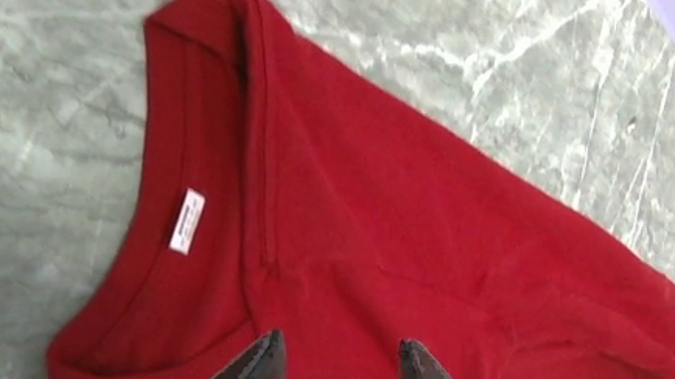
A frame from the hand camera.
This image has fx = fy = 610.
- When the small white tag located at [192, 205] is dragged toward the photo's centre, which side of it leads, left or right?
- Right
- Which word, right or left, makes 'the small white tag located at [192, 205] is not to the ___ of the gripper' false from the camera's view?
- Left
